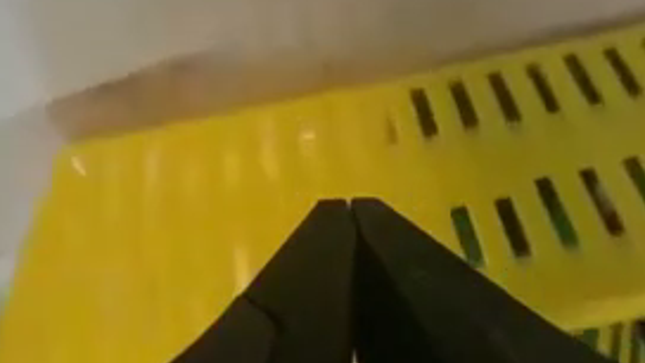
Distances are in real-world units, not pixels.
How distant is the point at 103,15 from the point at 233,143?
35mm

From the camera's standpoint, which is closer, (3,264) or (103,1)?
(103,1)

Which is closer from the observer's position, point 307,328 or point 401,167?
point 307,328

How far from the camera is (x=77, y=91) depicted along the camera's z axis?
5.40 inches

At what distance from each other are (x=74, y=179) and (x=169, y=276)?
0.033m

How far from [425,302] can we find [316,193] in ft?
0.187

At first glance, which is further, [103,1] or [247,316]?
[103,1]

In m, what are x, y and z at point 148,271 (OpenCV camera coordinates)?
(-0.028, 0.014, 0.125)

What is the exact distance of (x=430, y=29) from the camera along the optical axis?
0.457ft

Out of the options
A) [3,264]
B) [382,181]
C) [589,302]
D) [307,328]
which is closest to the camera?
[307,328]

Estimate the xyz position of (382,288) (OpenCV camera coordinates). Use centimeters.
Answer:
(0.6, 1.1, 8.4)

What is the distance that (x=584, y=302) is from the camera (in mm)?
109

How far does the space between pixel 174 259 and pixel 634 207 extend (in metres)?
0.072

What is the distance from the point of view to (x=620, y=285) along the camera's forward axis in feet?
0.360

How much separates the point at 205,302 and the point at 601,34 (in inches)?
3.56

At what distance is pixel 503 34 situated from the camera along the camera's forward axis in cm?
14.4

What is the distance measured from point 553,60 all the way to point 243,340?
99mm

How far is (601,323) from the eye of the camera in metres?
0.110

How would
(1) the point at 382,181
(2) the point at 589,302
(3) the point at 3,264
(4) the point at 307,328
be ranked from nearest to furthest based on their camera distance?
(4) the point at 307,328, (2) the point at 589,302, (1) the point at 382,181, (3) the point at 3,264

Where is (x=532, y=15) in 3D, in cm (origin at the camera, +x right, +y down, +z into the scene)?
(3.8, -3.1, 14.0)

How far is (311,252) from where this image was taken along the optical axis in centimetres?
8.7

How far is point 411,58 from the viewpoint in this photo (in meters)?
0.145

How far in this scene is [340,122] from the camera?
14.2cm
